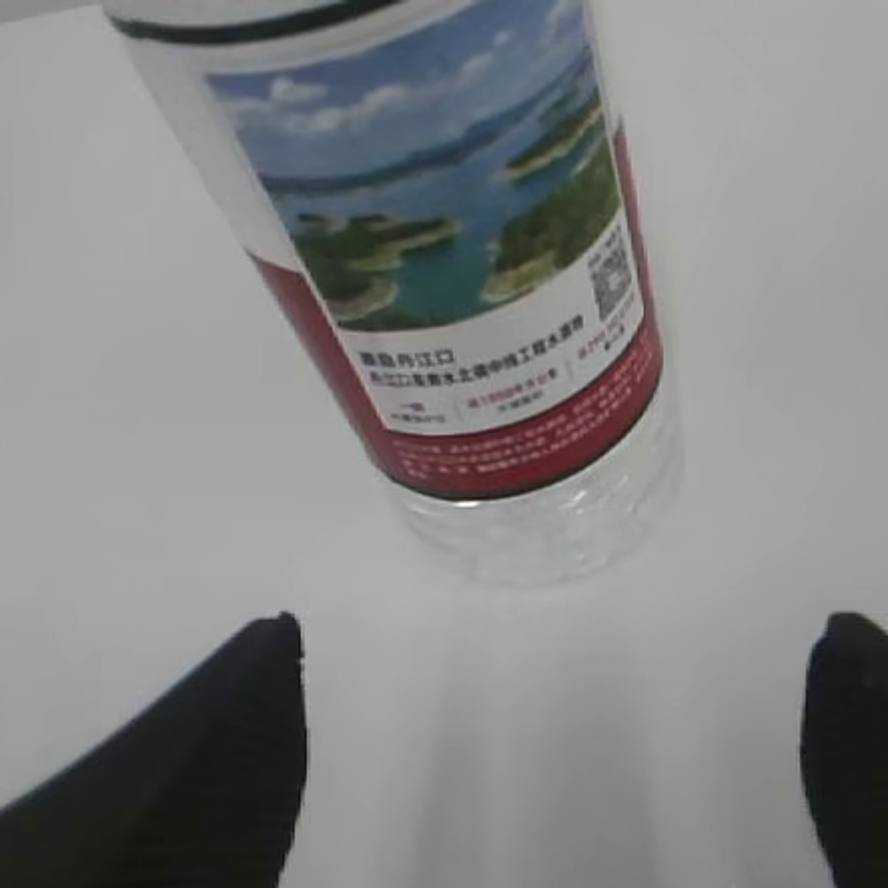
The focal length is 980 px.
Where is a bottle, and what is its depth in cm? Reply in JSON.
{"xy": [415, 165], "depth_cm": 12.1}
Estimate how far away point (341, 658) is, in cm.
19.3
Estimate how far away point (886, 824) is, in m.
0.093
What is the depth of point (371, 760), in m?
0.178
